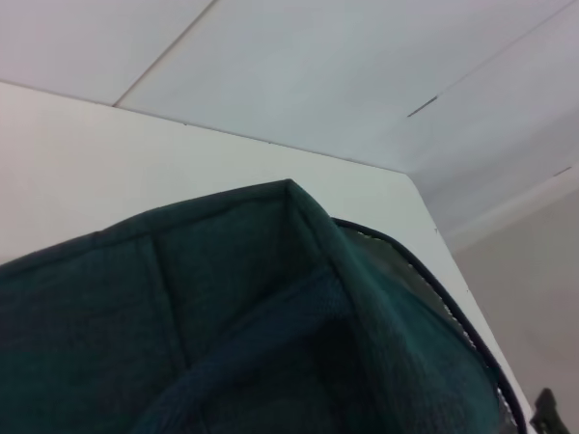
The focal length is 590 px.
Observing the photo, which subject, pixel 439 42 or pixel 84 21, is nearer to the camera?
pixel 84 21

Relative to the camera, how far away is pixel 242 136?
639 millimetres

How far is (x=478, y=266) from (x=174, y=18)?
132.8cm

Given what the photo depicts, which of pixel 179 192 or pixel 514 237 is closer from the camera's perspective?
pixel 179 192

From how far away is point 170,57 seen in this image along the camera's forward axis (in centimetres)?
47.1

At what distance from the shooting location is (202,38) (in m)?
0.462

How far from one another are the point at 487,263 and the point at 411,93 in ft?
3.318

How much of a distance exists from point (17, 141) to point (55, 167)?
0.100 ft

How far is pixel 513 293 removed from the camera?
5.047 ft

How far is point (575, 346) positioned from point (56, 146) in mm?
1388

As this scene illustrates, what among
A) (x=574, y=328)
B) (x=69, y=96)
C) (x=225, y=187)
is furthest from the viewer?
(x=574, y=328)

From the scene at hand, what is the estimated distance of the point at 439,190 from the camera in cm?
108.1

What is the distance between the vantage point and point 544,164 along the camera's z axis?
115.8 centimetres

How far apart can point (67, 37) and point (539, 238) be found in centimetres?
135.8

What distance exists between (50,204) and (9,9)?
12.9cm

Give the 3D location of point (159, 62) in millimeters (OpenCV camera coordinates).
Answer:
(-104, -124, 471)

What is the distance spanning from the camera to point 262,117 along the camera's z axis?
2.014 feet

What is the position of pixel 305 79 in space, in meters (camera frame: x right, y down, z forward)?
(0.015, -0.134, 0.572)

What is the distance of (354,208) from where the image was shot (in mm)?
754

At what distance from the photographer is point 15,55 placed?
0.411 metres

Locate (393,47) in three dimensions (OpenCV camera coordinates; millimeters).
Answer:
(100, -164, 573)

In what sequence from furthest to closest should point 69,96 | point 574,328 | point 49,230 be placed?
point 574,328, point 69,96, point 49,230

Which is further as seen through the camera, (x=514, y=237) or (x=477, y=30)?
(x=514, y=237)
